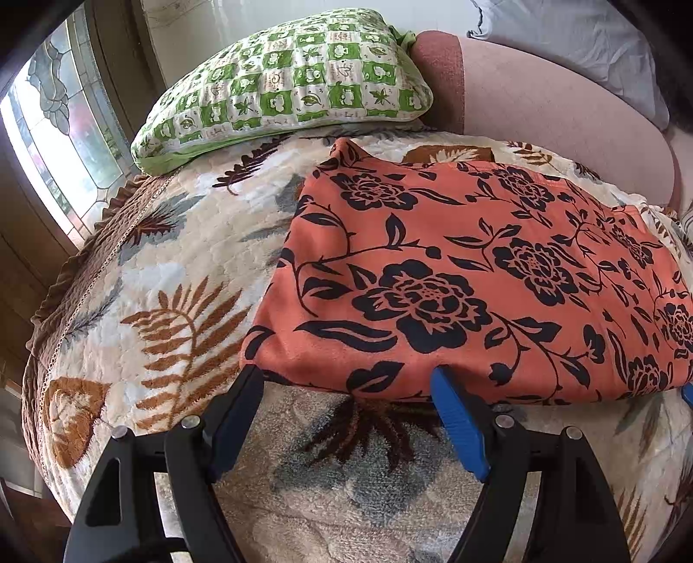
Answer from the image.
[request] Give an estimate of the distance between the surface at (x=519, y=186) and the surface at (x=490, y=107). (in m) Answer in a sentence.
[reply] Taking depth into account, the surface at (x=519, y=186) and the surface at (x=490, y=107) are 0.252 metres apart.
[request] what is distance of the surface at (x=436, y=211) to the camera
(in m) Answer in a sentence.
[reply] Measured from the camera, the surface at (x=436, y=211) is 0.198 metres away.
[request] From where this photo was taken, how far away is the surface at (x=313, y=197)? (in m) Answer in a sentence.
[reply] The camera is separated from the surface at (x=313, y=197) by 0.201 metres.
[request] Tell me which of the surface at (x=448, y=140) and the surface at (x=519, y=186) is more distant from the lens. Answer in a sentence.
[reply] Of the surface at (x=448, y=140) and the surface at (x=519, y=186), the camera is farther from the surface at (x=448, y=140).
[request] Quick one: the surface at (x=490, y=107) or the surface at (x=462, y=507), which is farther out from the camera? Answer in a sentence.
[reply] Given the surface at (x=462, y=507) and the surface at (x=490, y=107), the farther one from the lens is the surface at (x=490, y=107).
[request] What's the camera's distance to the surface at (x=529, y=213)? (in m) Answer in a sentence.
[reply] The surface at (x=529, y=213) is at a depth of 0.198 metres.
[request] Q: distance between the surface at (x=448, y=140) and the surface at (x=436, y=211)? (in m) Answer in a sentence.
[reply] The surface at (x=448, y=140) and the surface at (x=436, y=211) are 0.237 metres apart.
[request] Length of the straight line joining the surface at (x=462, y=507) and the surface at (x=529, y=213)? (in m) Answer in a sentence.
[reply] The straight-line distance between the surface at (x=462, y=507) and the surface at (x=529, y=213) is 0.244 metres.
